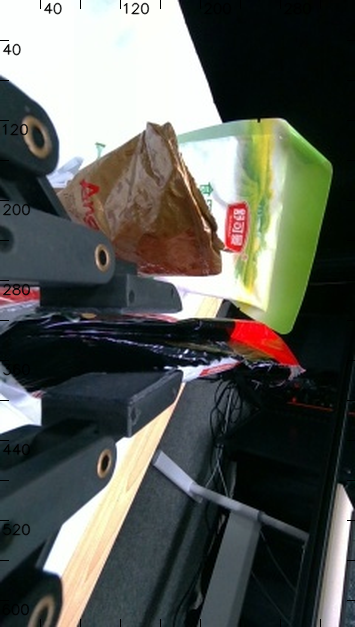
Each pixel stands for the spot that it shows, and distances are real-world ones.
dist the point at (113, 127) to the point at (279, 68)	0.946 meters.
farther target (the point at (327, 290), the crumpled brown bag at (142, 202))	The point at (327, 290).
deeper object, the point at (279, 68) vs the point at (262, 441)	The point at (262, 441).
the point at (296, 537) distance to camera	1.258 meters.
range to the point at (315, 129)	1.087 meters.
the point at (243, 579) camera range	1.322 meters.
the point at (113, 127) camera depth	0.339 meters.
